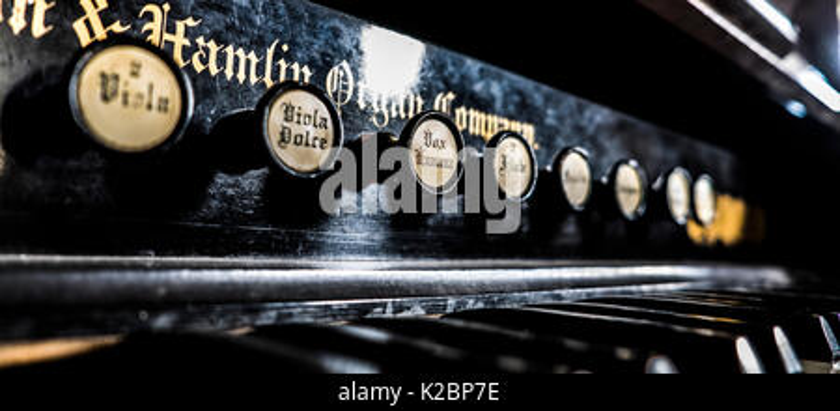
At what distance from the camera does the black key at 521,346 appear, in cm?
about 19.3 centimeters
